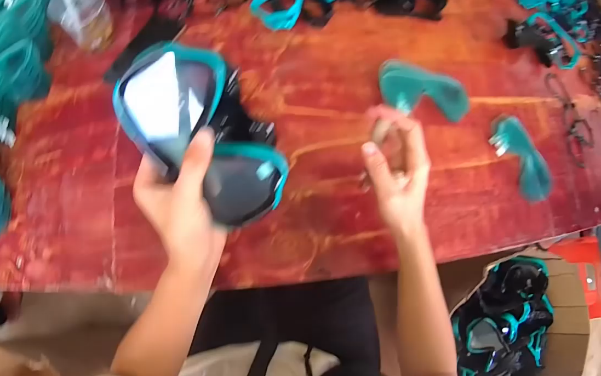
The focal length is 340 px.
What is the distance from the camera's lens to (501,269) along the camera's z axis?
0.692 m

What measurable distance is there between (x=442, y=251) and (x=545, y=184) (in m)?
0.277

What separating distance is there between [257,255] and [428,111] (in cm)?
34.7

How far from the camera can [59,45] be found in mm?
469

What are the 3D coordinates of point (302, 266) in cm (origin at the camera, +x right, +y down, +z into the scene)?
(0.4, 9.9, 41.8)

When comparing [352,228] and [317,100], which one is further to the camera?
[317,100]

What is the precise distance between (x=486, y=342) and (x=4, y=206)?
968 millimetres

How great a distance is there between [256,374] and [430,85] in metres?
0.497

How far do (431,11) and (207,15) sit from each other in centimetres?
42.9

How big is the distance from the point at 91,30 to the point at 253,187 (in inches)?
17.16

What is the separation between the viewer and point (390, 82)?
1.586 feet

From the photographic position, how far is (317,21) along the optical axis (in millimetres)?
530

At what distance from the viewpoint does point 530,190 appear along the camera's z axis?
1.634 ft

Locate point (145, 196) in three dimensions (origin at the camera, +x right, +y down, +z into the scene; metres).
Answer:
(-0.130, 0.006, 0.262)

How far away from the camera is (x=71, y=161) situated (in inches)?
16.43

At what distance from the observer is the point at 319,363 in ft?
1.470

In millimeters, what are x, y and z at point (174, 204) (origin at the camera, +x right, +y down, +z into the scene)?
(-96, 12, 247)

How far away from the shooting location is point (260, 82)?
0.490 meters

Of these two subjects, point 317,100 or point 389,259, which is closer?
point 389,259

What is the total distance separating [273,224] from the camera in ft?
1.418
